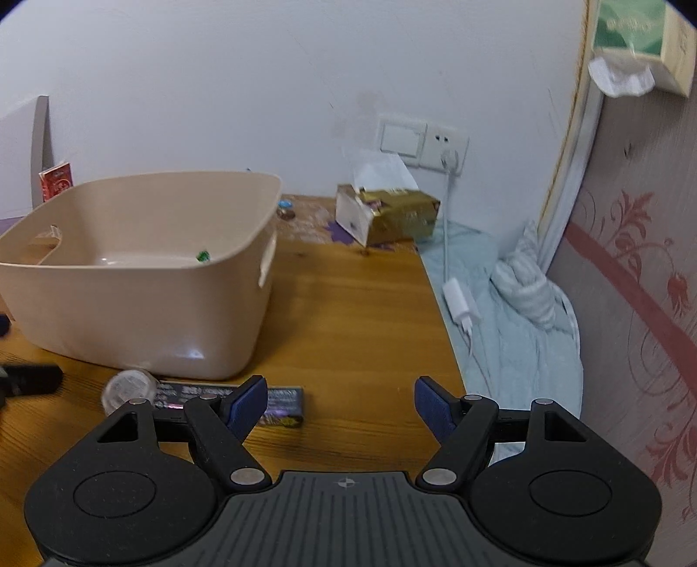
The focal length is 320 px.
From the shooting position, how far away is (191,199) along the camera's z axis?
324mm

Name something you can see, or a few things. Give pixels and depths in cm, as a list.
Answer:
- gold box (399, 214): 44.4 cm

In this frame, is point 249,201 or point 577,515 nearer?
point 577,515

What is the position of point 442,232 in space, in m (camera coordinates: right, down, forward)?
(0.178, -0.136, 0.563)

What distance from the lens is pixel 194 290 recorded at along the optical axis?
17.4 centimetres

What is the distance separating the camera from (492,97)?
0.47 meters

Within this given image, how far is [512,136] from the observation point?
0.52 m

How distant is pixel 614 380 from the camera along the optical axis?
1.319ft

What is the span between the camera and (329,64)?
1.482ft

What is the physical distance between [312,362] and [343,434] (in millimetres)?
74

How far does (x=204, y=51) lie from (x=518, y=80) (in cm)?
59.1

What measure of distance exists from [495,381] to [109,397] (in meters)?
0.44

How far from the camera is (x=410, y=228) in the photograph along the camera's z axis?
1.553 feet

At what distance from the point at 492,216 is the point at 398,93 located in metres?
0.32

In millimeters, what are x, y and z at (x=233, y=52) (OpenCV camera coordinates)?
(-201, -456, 426)

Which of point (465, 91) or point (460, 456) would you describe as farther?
point (465, 91)

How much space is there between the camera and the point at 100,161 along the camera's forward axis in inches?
20.61

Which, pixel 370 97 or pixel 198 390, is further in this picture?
pixel 370 97
